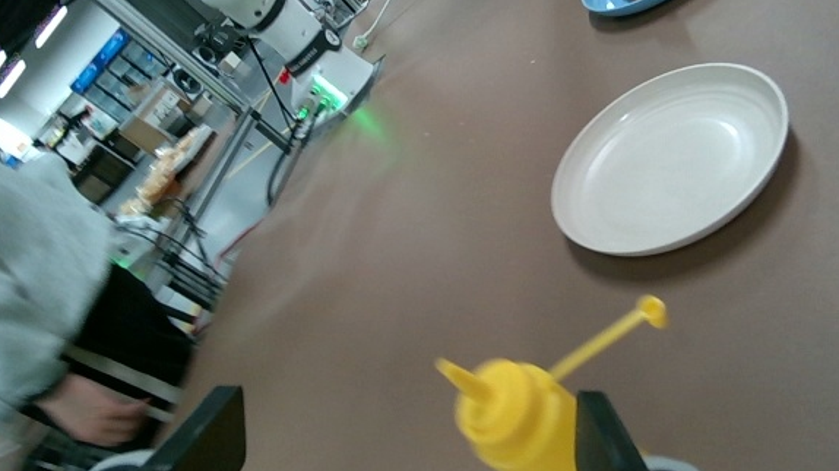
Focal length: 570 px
Looking down the gripper's axis, the fingertips are behind the cream-white plate @ [684, 149] by 31.5 cm.
To reach the bottle @ [515, 413], the hand has to go right.
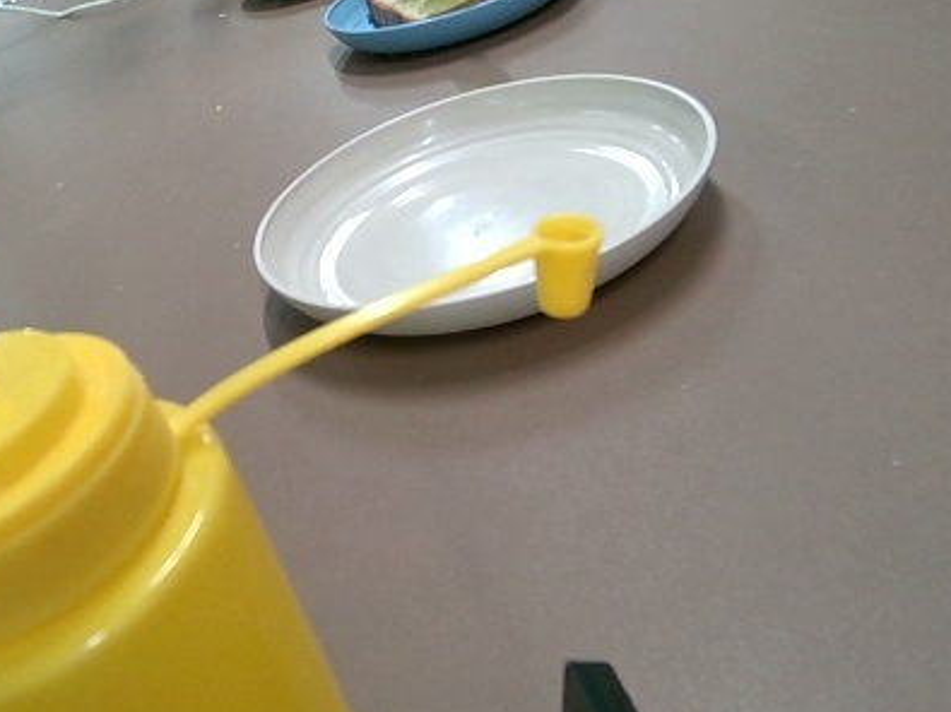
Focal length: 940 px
Looking down the gripper's axis, the fingertips are behind the cream-white plate @ [441, 186] by 29.9 cm.
To reach the cream-white plate @ [441, 186], the hand has to go right.
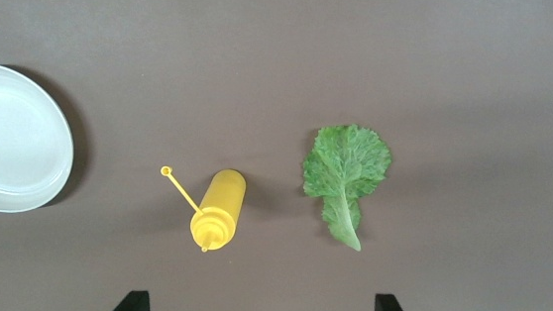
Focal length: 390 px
Looking down the gripper's axis, the fingertips are behind the yellow squeeze bottle by 22.9 cm.
To reach the green lettuce leaf, the hand has to go right.
